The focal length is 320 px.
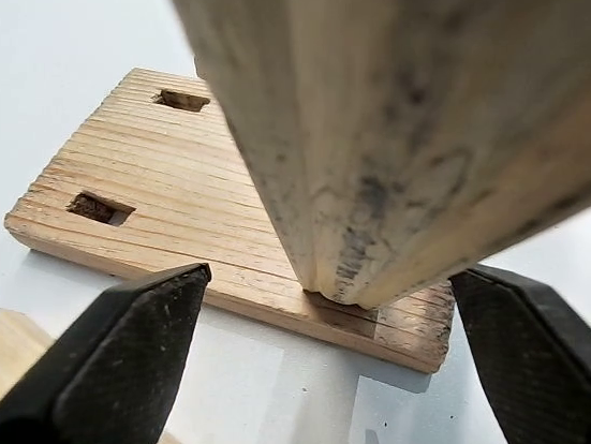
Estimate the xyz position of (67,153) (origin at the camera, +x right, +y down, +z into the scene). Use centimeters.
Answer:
(-12.1, -3.6, 18.5)

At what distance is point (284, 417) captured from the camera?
132mm

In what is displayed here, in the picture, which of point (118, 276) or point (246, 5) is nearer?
point (246, 5)

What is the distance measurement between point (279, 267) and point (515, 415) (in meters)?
0.10

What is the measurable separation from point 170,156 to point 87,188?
4.2cm

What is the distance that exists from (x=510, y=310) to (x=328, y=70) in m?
0.06

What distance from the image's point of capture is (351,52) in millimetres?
36

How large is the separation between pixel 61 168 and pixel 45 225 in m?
0.04

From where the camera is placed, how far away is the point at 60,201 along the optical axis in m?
0.17

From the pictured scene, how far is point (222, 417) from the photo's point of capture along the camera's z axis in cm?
13.4

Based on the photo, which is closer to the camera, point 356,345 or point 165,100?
point 356,345

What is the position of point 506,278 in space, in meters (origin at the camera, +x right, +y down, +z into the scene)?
(0.048, 0.013, 0.070)

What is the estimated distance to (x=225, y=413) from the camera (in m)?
0.14

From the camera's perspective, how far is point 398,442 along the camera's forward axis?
0.12 m

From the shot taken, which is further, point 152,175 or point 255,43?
point 152,175

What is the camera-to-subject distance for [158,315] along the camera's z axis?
2.90 inches

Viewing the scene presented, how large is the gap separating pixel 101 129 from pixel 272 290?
0.14 metres

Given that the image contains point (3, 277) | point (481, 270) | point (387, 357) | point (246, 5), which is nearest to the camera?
point (246, 5)

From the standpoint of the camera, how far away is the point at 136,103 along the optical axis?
20.5 centimetres

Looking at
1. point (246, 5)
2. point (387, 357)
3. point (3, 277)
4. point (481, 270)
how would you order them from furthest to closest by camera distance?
point (3, 277), point (387, 357), point (481, 270), point (246, 5)

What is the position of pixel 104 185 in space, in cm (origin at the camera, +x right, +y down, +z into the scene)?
(-9.5, -1.8, 17.1)

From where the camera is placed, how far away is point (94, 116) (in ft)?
0.66
